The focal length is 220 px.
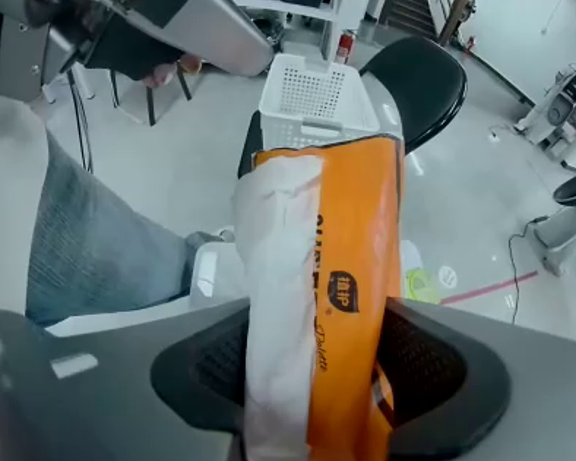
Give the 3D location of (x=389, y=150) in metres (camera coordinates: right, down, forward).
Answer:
(0.047, -0.037, 0.091)

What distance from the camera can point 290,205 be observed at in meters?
0.09

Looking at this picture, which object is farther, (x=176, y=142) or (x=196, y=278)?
(x=176, y=142)

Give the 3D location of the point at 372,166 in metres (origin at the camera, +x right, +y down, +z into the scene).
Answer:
(0.037, -0.028, 0.090)

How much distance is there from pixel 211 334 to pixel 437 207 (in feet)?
4.59

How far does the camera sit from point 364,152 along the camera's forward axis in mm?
92

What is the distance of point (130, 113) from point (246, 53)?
5.642 feet

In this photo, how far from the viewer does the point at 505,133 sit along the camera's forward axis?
1761mm

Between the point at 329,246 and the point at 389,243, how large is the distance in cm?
2.4

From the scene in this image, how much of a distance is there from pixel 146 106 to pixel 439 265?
6.763 feet

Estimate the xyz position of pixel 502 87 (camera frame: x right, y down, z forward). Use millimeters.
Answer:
(3805, -2456, 2277)

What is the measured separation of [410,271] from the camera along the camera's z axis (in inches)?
11.16

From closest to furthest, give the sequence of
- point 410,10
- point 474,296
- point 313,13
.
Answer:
point 474,296 < point 313,13 < point 410,10

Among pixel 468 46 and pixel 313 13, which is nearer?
pixel 313 13

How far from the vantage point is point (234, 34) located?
82mm

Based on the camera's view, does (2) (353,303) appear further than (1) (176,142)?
No

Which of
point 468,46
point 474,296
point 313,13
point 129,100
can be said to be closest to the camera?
point 474,296

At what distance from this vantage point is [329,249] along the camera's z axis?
8.0 cm

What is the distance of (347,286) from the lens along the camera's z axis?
76 millimetres

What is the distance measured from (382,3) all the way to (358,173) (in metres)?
4.40

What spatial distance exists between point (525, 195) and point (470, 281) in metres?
1.32

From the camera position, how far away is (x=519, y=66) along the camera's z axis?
74.29 inches

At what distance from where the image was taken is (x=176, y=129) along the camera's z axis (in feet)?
4.00
